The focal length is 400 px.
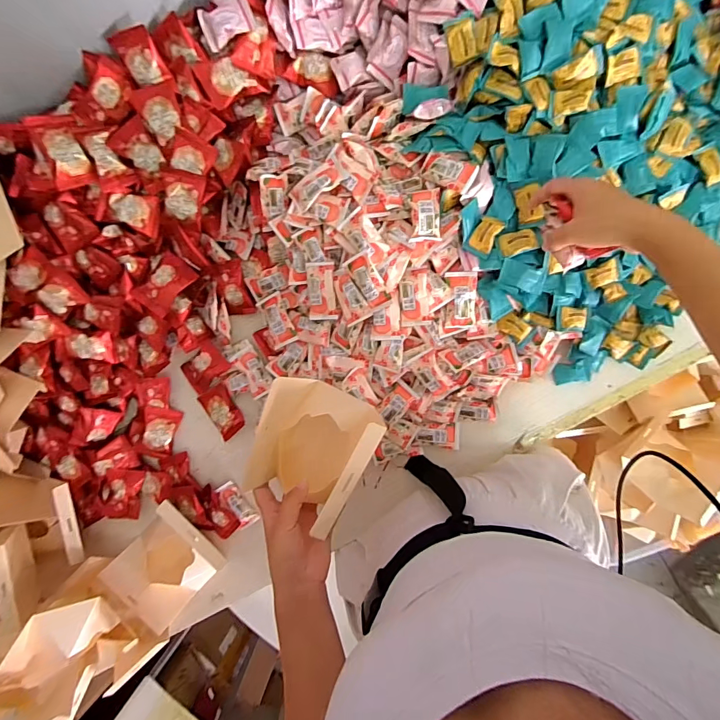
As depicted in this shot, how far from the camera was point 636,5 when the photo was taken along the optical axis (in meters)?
0.44

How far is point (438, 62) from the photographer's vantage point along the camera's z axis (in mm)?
482

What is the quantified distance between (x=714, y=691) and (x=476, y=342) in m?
0.40

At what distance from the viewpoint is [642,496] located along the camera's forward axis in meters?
0.77

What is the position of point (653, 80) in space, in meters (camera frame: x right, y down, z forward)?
(0.335, -0.319, 0.462)

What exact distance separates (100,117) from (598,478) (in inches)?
39.57

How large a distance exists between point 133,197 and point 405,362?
0.41 meters

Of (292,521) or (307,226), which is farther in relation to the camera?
(307,226)

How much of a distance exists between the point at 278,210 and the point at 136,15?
0.25 metres

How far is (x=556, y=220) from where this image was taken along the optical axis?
43.0 centimetres

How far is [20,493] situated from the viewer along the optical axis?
0.60m

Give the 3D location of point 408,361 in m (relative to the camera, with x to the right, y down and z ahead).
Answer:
(0.065, 0.002, 0.539)

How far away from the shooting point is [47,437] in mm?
592

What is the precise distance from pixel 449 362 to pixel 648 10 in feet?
1.46

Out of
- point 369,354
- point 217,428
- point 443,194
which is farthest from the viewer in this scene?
point 217,428

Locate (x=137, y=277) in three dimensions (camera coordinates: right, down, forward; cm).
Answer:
(-30.9, -11.5, 56.1)

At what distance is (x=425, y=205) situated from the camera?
48.6 cm

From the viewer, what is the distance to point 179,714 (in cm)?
71.5

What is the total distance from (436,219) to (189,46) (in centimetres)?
35.9

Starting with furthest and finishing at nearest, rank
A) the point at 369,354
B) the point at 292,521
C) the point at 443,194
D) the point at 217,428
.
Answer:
the point at 217,428
the point at 369,354
the point at 443,194
the point at 292,521

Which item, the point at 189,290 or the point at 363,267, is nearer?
the point at 363,267

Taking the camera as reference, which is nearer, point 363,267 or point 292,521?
point 292,521

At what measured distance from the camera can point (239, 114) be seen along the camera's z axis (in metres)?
0.52
